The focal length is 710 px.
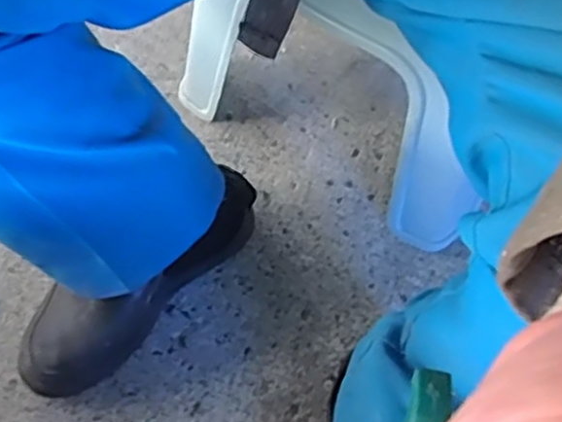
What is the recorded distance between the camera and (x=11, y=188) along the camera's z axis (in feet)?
1.697

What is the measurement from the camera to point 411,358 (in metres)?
0.476

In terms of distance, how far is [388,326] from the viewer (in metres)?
0.525

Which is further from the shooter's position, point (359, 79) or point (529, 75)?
point (359, 79)

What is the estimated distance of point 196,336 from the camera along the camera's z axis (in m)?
0.684

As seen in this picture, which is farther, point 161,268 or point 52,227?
point 161,268

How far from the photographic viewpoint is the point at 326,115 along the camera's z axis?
824 millimetres

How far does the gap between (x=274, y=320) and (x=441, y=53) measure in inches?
14.29

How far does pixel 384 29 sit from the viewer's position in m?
0.598

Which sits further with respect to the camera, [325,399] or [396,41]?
[325,399]

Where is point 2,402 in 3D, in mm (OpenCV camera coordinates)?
(-254, 174, 637)

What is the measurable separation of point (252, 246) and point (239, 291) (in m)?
0.053

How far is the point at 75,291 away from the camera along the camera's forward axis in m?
0.619

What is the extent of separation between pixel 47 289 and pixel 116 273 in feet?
0.465

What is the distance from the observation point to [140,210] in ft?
1.902

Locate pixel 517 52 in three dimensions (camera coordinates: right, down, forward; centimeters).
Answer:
(10.4, -7.0, 32.0)

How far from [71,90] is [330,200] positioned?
35.0 centimetres

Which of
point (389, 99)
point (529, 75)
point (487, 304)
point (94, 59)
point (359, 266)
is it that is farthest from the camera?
point (389, 99)

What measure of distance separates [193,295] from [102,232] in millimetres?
163

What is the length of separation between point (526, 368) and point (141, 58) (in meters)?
0.786

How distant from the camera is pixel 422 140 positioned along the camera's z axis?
25.25 inches

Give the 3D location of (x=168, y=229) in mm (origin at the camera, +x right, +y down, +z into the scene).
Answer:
(-96, 16, 601)

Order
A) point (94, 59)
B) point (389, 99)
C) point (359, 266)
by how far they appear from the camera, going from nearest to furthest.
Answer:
point (94, 59)
point (359, 266)
point (389, 99)
